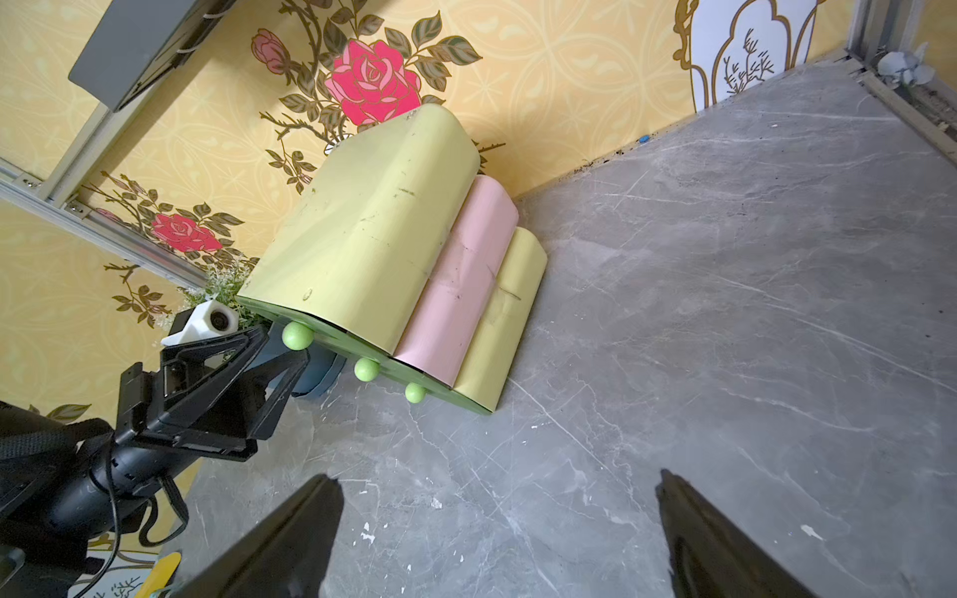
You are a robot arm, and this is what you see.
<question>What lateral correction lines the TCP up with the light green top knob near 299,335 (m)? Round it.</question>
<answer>0.16m to the left</answer>
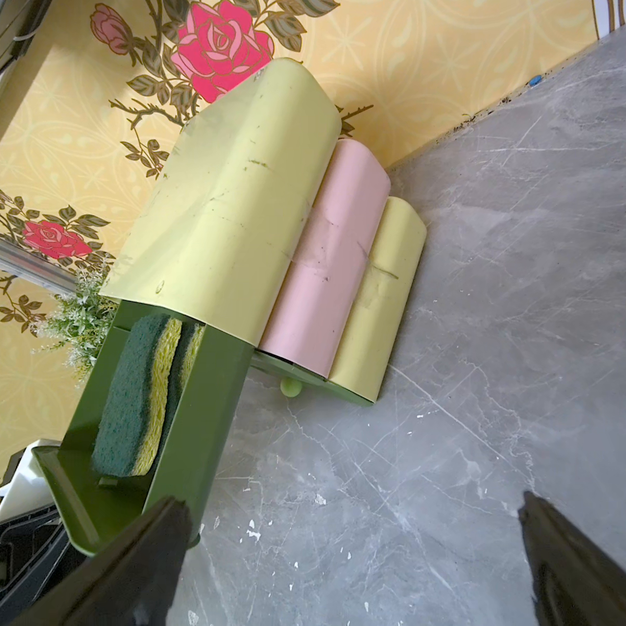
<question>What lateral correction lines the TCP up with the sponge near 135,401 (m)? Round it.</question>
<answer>0.18m to the left</answer>
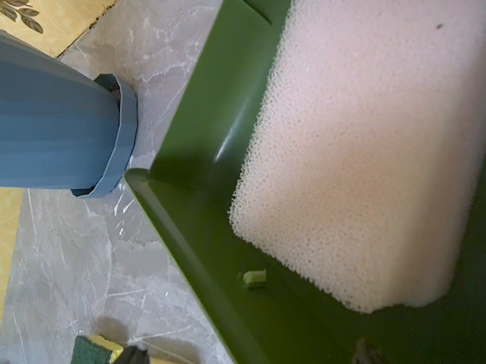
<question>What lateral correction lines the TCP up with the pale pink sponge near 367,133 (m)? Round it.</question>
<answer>0.04m to the right</answer>
